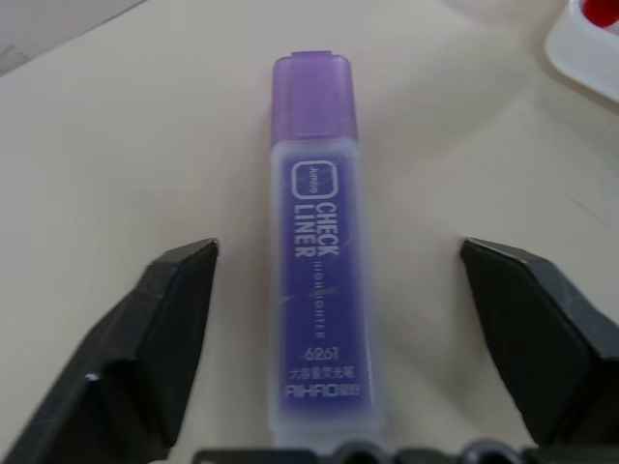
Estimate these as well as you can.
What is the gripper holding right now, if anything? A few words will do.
Nothing, its fingers are open
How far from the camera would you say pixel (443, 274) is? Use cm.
10.1
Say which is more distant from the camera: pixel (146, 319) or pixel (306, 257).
pixel (306, 257)
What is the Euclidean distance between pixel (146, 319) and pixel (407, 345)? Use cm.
6.1
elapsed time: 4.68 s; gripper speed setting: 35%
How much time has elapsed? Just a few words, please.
4.68 s
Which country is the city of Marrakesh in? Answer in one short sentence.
Marrakesh is in Morocco.
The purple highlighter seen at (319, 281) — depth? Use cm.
8.7
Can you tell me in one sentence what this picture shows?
A purple highlighter lies on a pale surface between the two open black fingers of a gripper, with part of a white and red object in the top right corner.
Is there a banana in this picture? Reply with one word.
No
